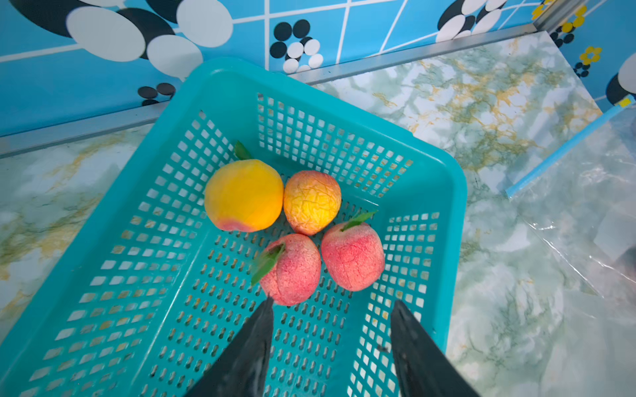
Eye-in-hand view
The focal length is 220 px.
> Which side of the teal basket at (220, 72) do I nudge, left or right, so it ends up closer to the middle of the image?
Left.
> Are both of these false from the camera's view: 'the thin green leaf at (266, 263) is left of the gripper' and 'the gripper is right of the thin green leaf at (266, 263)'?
No.
